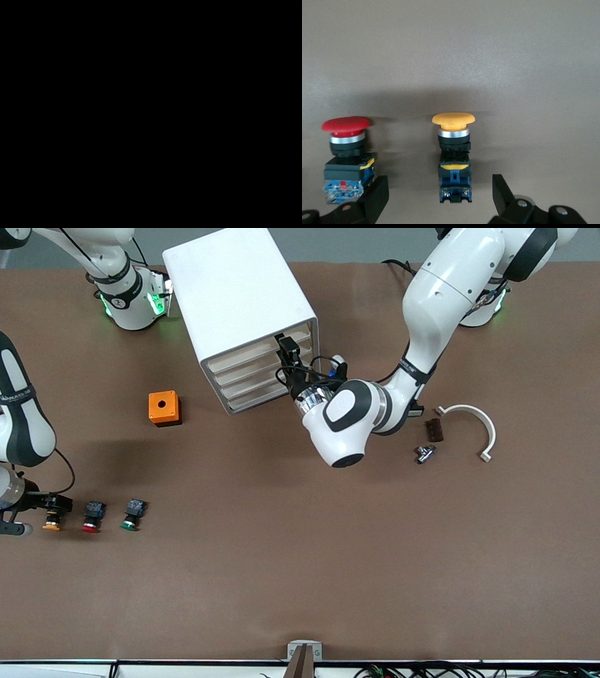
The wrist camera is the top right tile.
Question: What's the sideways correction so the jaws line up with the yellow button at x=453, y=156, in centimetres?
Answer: Right 1.2cm

